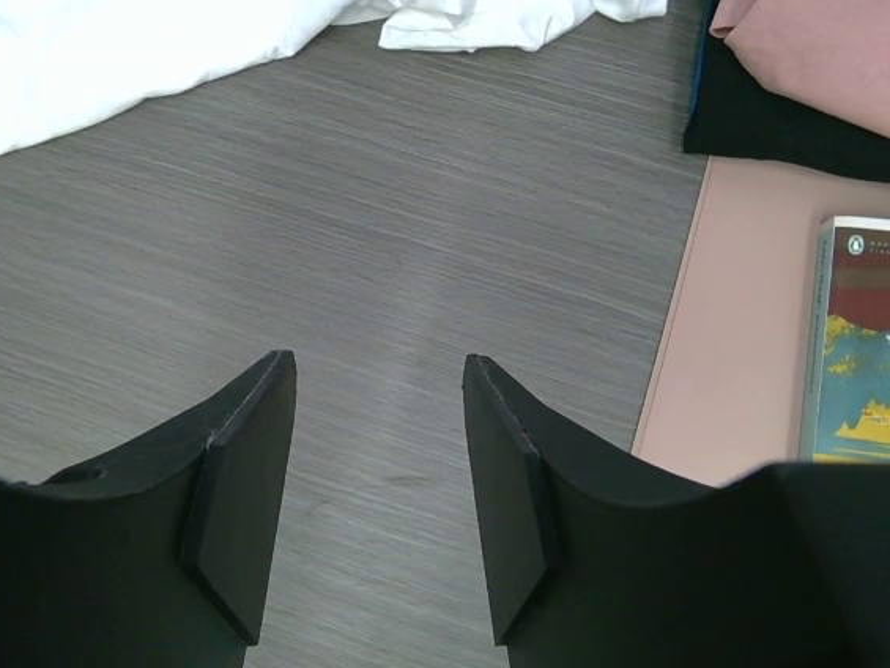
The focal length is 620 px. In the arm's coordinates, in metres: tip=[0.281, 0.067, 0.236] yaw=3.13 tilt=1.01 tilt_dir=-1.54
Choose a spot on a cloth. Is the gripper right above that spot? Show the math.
Cloth: pixel (30, 25)
Going straight down, the gripper lands at: (408, 368)
Offset right in the picture ≈ -0.241 m
Offset up in the picture ≈ 0.214 m
Picture right, in the arm's axes = (cos(yaw), sin(yaw)) = (cos(3.13), sin(3.13)) = (-1.000, 0.012)
Picture up, in the arm's axes = (-sin(yaw), cos(yaw)) = (-0.012, -1.000)
Move = offset right × picture right + offset up × picture up = -0.241 × (-1.000, 0.012) + 0.214 × (-0.012, -1.000) = (0.238, -0.217) m
New position = tip + move = (0.281, 0.067) + (0.238, -0.217) = (0.519, -0.150) m
Length of the move = √(0.238² + (-0.217)²) = 0.322 m
Lined up (within 0.02 m)? 0.322 ≥ 0.02, so no
